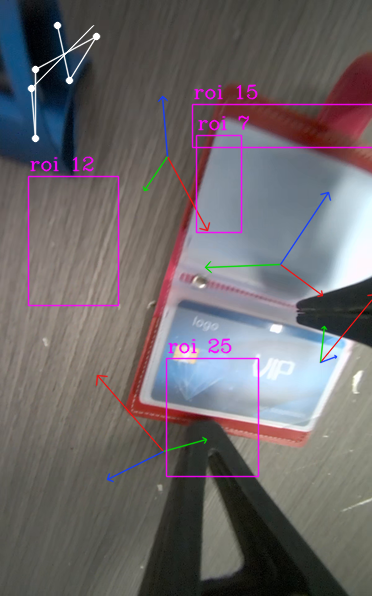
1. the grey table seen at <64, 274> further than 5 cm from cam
yep
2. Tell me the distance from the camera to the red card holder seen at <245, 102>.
approximately 8.8 cm
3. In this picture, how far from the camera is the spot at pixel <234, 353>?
approximately 10.8 cm
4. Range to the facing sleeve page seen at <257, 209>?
approximately 9.4 cm
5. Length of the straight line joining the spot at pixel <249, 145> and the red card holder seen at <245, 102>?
approximately 1.8 cm
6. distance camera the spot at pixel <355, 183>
approximately 9.7 cm
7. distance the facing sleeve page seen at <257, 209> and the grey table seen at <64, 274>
approximately 8.8 cm
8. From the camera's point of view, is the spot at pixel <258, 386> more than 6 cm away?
yep
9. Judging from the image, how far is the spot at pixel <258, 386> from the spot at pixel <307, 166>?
approximately 11.0 cm
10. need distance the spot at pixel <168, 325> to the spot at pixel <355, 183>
approximately 10.6 cm
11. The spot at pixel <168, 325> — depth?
approximately 10.2 cm
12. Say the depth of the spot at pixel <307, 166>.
approximately 9.3 cm
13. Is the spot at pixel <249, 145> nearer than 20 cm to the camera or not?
yep
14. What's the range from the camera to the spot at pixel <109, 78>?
approximately 8.2 cm
